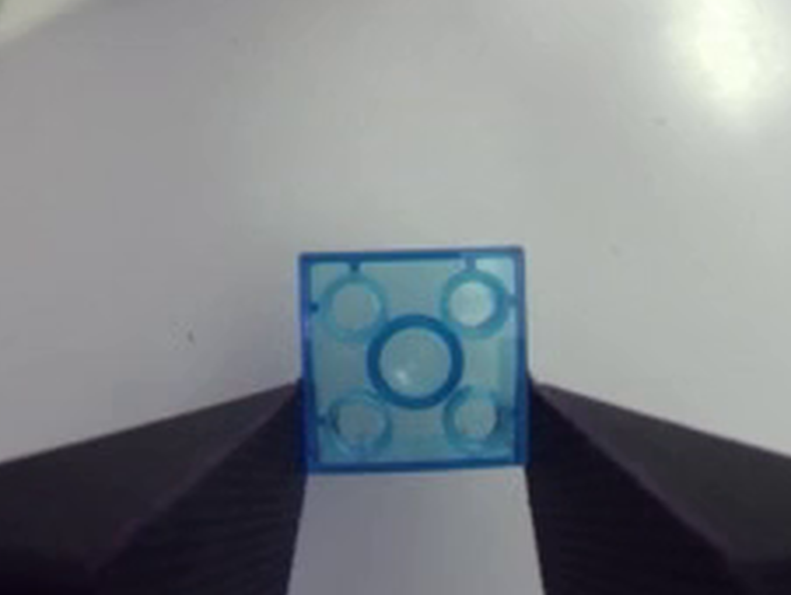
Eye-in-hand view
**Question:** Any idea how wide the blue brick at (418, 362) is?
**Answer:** 3.0 cm

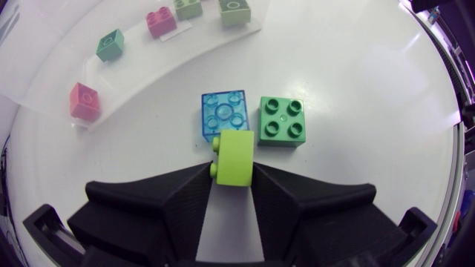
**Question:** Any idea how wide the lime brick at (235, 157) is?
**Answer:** 2.1 cm

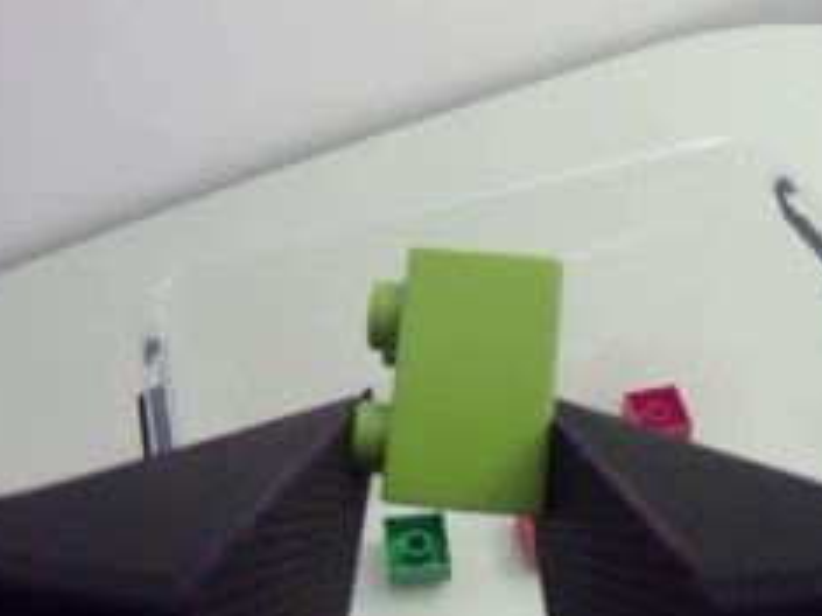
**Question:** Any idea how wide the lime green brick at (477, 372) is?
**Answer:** 2.0 cm

